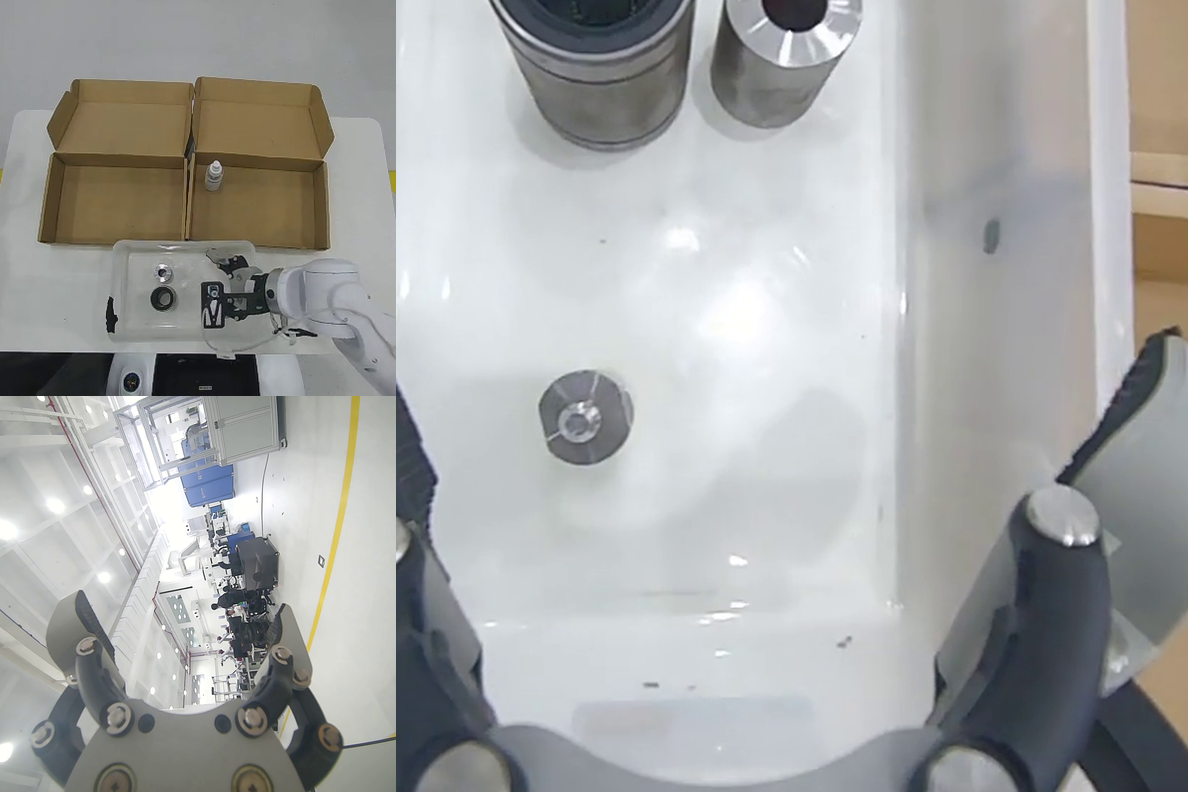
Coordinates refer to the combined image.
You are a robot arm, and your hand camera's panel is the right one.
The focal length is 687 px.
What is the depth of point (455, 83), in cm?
22.1
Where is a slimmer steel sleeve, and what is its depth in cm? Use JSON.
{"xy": [790, 33], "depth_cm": 18.3}
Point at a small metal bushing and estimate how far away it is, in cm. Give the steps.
Pixel: (584, 424)
Edge pixels: (585, 370), (585, 465)
Size in the image = 465 - 370 = 95 px
Actual size ≈ 2.4 cm
Depth = focal length × actual size / size in the image = 687 × 2.4 / 95 = 17.4 cm
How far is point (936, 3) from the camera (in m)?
0.226
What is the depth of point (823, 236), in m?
0.235
